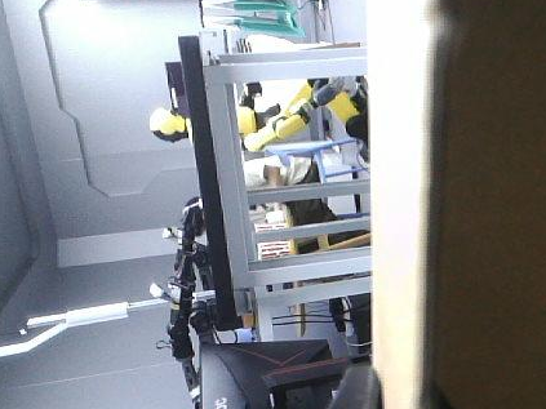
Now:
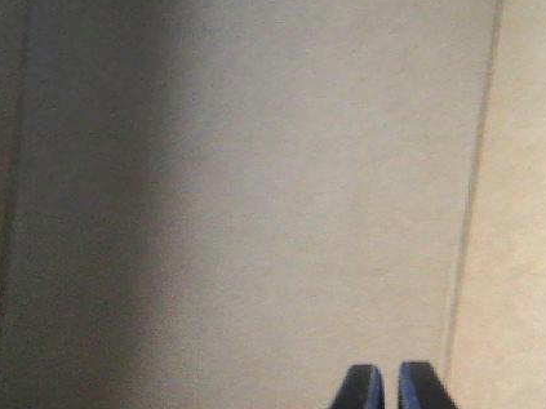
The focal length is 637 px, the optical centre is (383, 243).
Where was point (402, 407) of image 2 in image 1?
on the gripper
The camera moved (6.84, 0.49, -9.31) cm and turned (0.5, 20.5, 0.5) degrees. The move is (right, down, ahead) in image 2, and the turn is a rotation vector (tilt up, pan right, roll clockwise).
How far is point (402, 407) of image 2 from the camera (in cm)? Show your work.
Match in image 1: it moves with the camera, so can't triangulate
Depth by eye: about 10.1 cm
